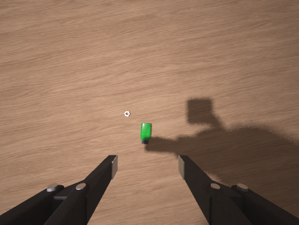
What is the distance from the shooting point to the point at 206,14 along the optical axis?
23.5 cm

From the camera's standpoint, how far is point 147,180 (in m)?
0.238

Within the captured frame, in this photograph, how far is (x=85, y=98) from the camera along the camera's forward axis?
0.232 meters

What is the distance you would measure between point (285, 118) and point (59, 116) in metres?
0.491

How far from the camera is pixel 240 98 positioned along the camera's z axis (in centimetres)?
24.0

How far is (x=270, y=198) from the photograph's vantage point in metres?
0.244

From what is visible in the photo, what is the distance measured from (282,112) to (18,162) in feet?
1.895

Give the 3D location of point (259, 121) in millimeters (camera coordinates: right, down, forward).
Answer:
(241, 20, 241)

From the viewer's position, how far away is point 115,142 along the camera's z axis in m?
0.235

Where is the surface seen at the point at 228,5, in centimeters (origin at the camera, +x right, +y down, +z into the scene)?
(17.0, -22.9, 23.6)

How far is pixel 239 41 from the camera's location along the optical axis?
0.780ft

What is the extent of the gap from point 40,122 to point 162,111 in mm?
257

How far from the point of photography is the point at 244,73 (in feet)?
0.784

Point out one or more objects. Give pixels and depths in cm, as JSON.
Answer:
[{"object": "plug", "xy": [145, 132], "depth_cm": 22.6}]

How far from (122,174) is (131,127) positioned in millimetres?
102
